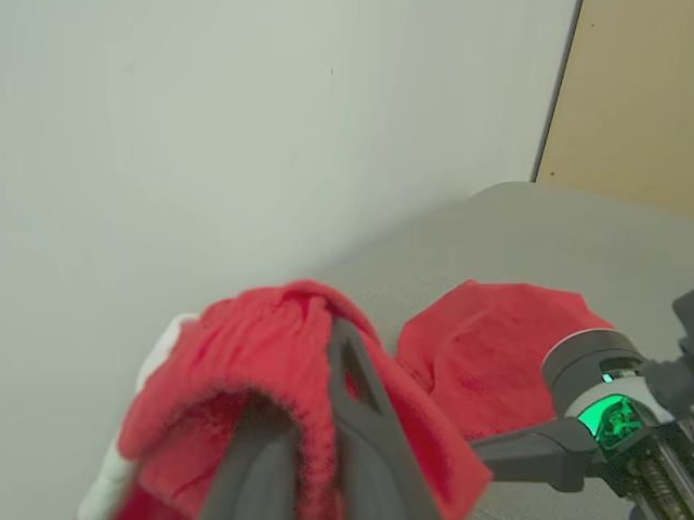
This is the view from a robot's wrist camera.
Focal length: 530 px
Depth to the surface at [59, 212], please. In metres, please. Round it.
0.47 metres.
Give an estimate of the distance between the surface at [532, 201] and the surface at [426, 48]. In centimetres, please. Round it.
Estimated: 38 centimetres.
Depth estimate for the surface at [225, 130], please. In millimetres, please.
Its depth is about 610 millimetres.
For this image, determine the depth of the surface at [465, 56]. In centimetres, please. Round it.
Close to 111 centimetres.
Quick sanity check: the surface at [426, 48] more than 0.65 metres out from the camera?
yes
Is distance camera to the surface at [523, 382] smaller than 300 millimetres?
no
